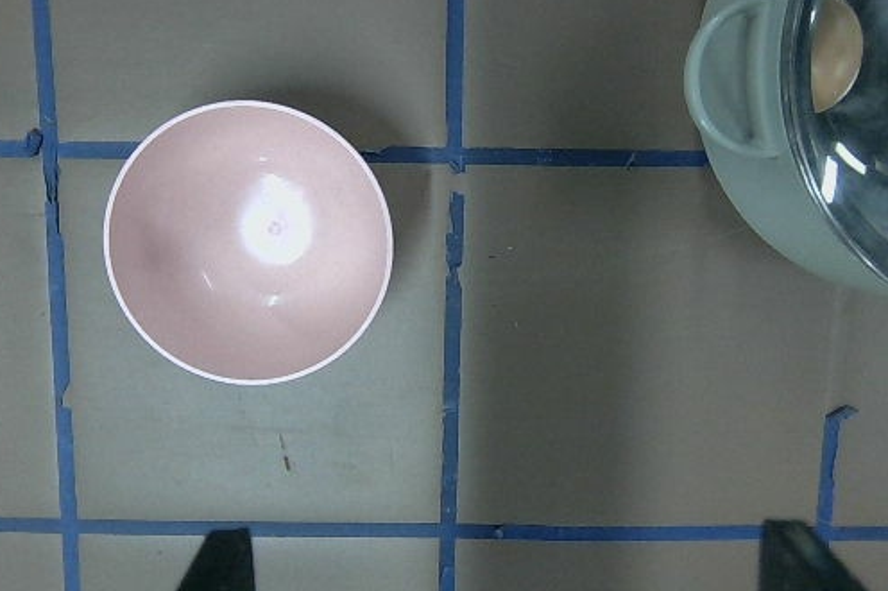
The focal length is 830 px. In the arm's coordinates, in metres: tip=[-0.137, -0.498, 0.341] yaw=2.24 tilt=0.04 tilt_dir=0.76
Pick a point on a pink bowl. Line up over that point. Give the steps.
Pink bowl: at (249, 224)
Going straight down, the gripper lands at: (454, 261)
Gap right in the image ~ -0.121 m
Gap up in the image ~ 0.024 m
Image right, in the arm's axes = (cos(yaw), sin(yaw)) = (cos(2.24), sin(2.24)) = (-0.620, 0.784)
Image up, in the arm's axes = (-sin(yaw), cos(yaw)) = (-0.784, -0.620)
Move = gap right * image right + gap up * image up = -0.121 * (-0.620, 0.784) + 0.024 * (-0.784, -0.620) = (0.056, -0.110) m
Goal = tip + move = (-0.137, -0.498) + (0.056, -0.110) = (-0.081, -0.608) m
Distance to move = sqrt(0.056**2 + (-0.110)**2) = 0.123 m
Lined up before the move (within 0.02 m)? 0.123 >= 0.02, so no
